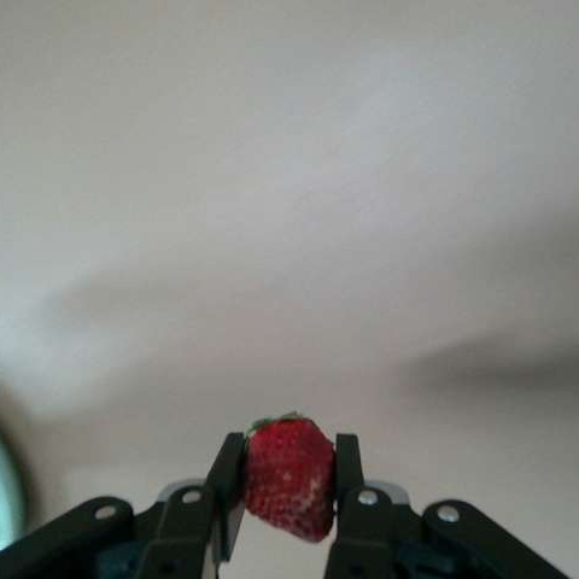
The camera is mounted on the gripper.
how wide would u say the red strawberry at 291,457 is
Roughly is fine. Around 26mm.
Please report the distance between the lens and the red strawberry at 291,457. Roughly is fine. Around 134mm.
